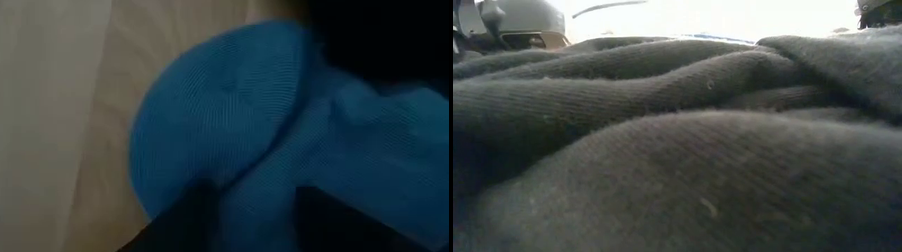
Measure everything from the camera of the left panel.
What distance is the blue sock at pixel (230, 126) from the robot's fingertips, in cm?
about 3 cm
